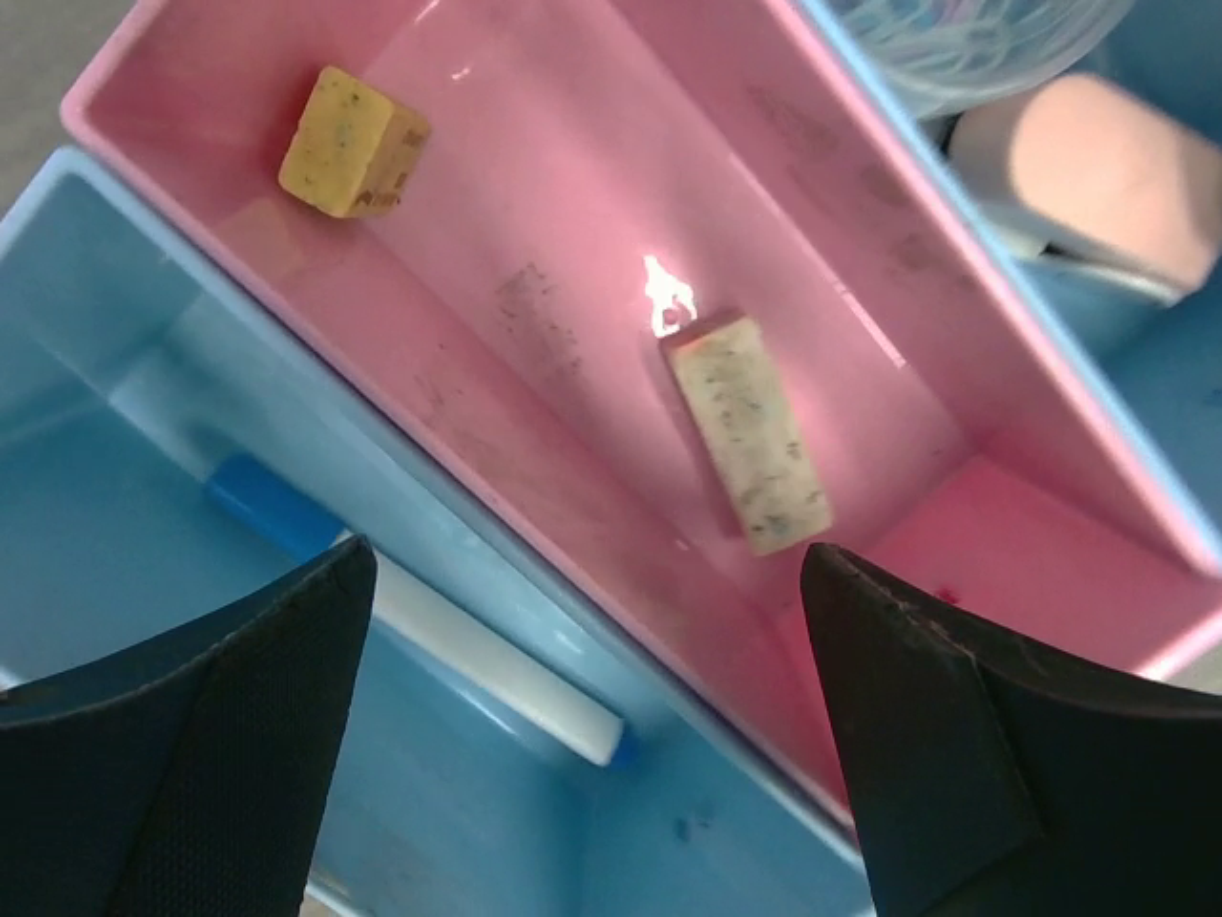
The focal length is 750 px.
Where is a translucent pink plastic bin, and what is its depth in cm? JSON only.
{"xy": [613, 134], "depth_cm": 15.7}
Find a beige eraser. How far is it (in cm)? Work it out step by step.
Pixel: (728, 373)
Opposite edges: (711, 456), (795, 418)
Size in pixels = sqrt((795 - 711)^2 + (456 - 418)^2) = 92 px
Actual size ≈ 2.0 cm
Depth = focal length * actual size / size in pixels = 750 * 2.0 / 92 = 16.3 cm
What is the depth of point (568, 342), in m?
0.169
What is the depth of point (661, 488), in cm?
18.1
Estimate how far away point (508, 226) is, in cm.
16.1
